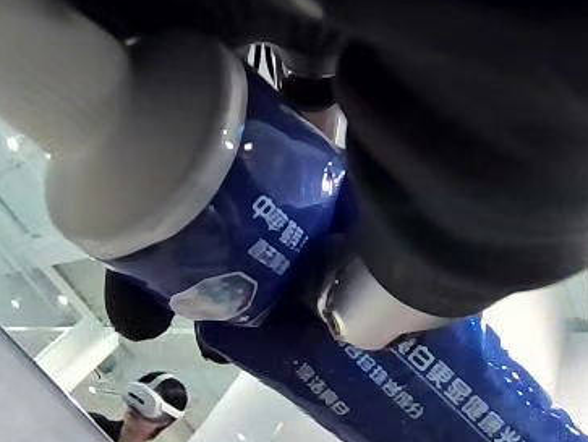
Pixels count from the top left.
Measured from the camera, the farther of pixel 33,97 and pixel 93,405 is pixel 93,405.
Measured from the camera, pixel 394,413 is 11.0 centimeters away.
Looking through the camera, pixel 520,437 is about 11.0 centimeters away.
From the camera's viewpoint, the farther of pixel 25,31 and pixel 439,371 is pixel 439,371.
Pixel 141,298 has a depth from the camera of 10.1 centimeters.
